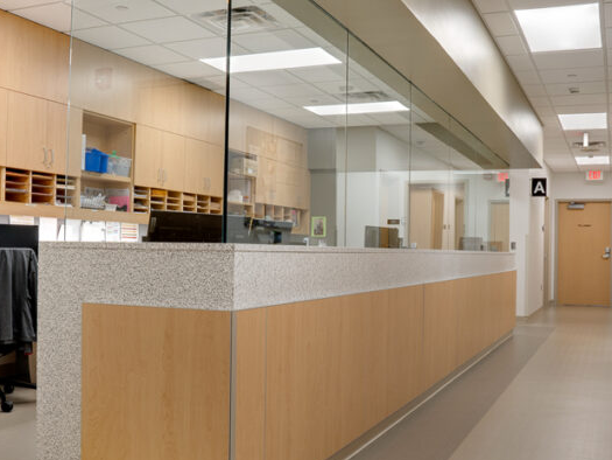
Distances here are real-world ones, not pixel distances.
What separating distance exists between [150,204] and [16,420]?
207 centimetres

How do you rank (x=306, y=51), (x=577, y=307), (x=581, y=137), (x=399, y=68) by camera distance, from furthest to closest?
1. (x=577, y=307)
2. (x=581, y=137)
3. (x=399, y=68)
4. (x=306, y=51)

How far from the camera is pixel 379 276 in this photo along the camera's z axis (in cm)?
379

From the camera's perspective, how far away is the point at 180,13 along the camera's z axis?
2947 millimetres

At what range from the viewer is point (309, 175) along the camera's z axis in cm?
326

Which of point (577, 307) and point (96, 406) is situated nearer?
point (96, 406)

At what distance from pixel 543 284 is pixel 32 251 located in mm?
11129

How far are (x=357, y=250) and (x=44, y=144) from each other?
11.0 ft

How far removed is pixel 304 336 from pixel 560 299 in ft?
43.6

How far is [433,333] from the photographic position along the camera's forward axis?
15.9ft

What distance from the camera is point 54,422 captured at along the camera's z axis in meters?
2.66

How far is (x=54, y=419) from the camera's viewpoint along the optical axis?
2.66 meters

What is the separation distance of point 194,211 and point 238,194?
336 millimetres

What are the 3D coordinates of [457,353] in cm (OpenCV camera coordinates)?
(125, 102, 560)

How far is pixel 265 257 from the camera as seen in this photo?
8.43ft

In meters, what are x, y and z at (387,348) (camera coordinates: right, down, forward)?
(0.46, 0.67, 3.83)

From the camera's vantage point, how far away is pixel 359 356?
3412mm

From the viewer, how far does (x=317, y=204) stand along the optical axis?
327cm

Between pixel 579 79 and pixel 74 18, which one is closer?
pixel 74 18

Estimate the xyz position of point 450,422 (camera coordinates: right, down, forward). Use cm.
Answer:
(89, 118, 415)

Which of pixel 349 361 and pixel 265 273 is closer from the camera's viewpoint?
pixel 265 273

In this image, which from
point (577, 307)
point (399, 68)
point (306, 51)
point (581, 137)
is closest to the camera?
point (306, 51)

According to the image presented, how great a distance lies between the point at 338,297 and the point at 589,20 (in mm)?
3656
